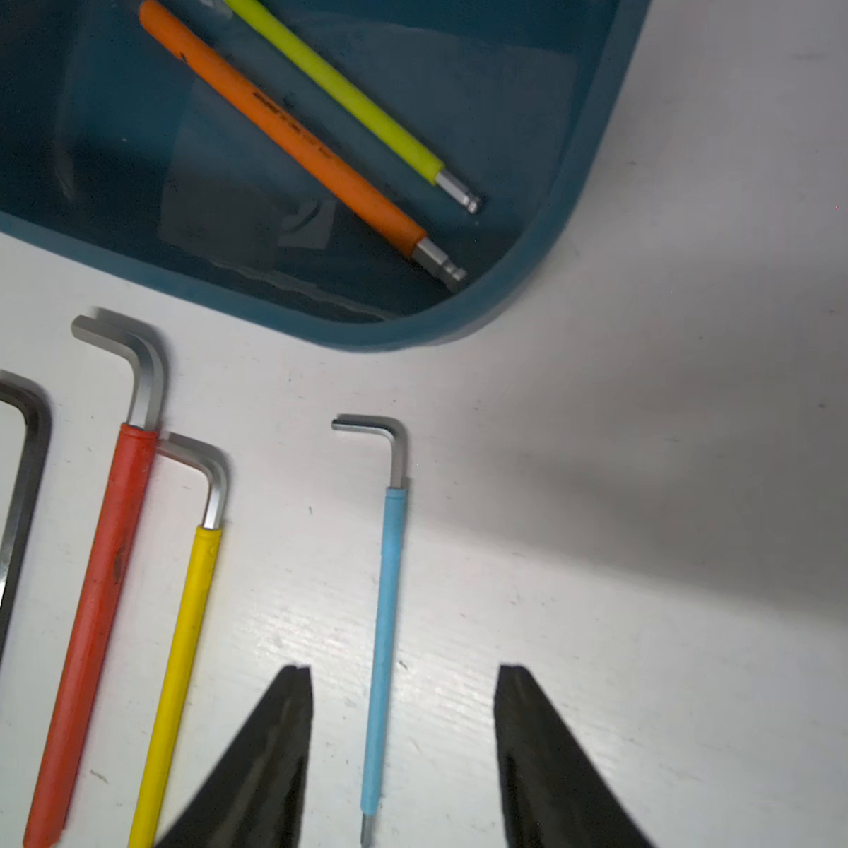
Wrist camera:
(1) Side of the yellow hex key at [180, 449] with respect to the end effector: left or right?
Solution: Left.
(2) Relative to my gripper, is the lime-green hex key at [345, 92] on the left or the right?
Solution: Left.
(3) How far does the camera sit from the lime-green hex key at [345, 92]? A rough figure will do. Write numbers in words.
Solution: Eighteen centimetres.
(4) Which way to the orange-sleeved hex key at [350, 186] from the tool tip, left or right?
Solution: Left.
